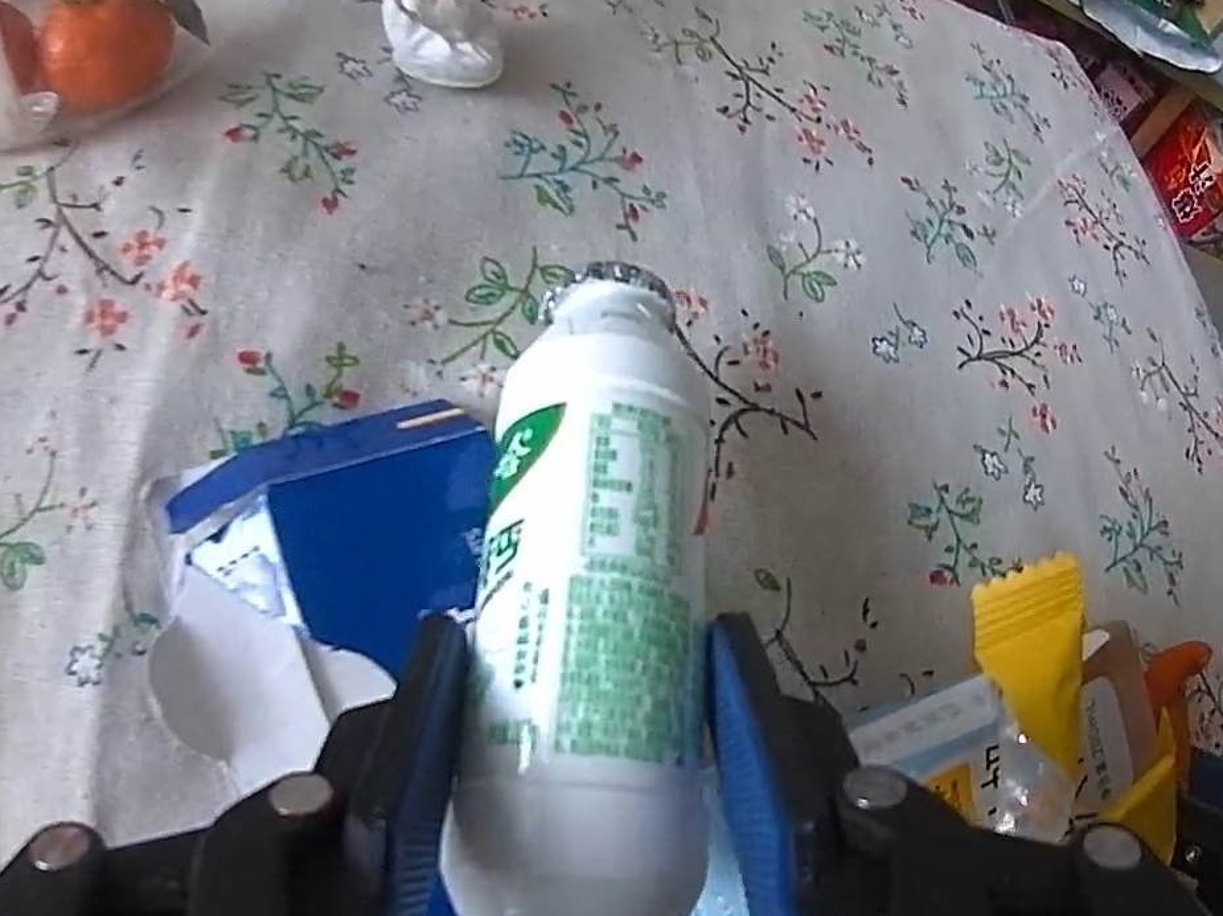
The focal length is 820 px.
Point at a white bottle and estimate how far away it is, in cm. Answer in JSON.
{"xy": [579, 825], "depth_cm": 8.5}
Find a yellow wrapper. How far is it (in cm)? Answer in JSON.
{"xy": [1026, 616], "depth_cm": 11.4}
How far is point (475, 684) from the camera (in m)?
0.10
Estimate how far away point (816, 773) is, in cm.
8.0
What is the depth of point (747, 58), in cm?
26.0
